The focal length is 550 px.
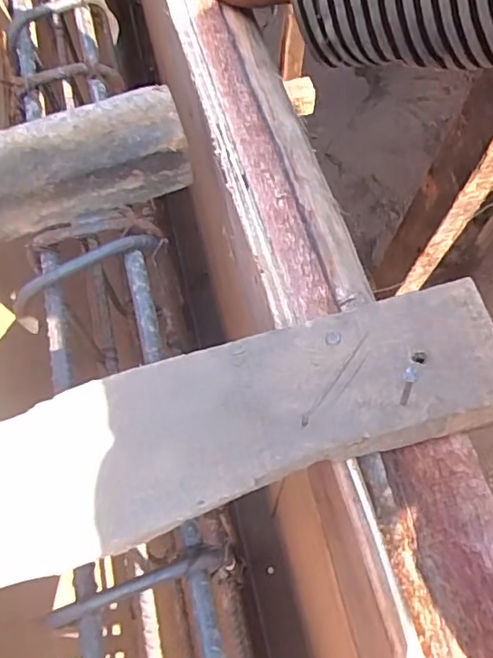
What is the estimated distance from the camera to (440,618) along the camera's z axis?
22.8cm

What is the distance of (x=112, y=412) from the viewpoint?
9.83 inches

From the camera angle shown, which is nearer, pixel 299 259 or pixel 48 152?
pixel 299 259

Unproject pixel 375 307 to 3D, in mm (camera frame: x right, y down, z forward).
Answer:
(63, -10, 268)

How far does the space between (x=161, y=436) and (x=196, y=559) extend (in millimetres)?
70

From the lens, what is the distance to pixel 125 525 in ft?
0.759

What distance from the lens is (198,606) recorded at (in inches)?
10.43

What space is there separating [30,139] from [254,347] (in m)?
0.202

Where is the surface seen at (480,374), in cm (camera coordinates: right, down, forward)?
(10.9, 2.1, 25.5)

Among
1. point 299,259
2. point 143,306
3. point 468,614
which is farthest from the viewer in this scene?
point 143,306

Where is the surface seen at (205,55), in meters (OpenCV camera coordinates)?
(-0.027, -0.179, 0.363)

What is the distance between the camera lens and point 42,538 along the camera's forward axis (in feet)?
0.769

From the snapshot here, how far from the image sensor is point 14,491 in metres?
0.244

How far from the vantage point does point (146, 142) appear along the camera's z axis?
336 millimetres

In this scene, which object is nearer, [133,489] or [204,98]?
[133,489]

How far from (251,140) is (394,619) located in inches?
10.28

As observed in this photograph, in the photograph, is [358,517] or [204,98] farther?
[204,98]

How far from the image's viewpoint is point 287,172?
322 mm

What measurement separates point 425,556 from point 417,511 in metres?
0.018

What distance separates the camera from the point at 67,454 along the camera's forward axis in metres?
0.249

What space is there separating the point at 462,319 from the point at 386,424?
6.6 cm

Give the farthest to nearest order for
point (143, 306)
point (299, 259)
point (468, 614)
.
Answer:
1. point (143, 306)
2. point (299, 259)
3. point (468, 614)

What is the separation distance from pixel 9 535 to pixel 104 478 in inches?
1.80
